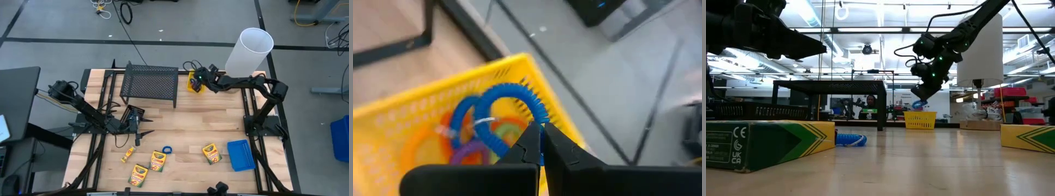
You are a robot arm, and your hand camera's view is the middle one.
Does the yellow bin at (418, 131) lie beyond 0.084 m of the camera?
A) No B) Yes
B

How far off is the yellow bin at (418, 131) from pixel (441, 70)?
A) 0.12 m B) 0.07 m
B

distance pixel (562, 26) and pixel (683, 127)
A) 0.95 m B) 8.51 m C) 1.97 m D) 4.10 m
C

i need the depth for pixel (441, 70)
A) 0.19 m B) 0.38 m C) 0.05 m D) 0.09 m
A

